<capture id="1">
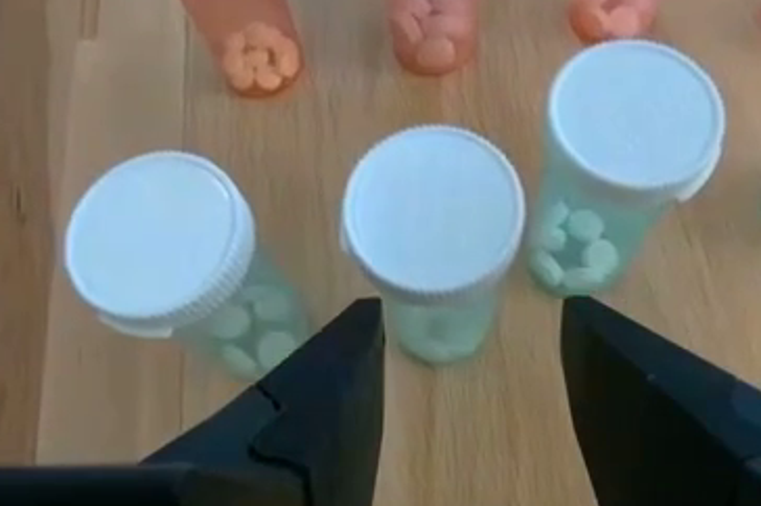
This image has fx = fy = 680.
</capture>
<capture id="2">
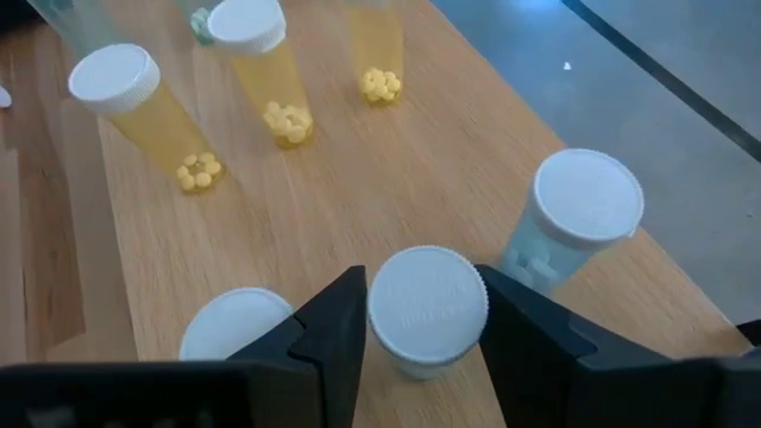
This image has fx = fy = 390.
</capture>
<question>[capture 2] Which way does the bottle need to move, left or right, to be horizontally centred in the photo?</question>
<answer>Right.</answer>
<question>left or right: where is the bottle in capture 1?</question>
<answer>Left.</answer>
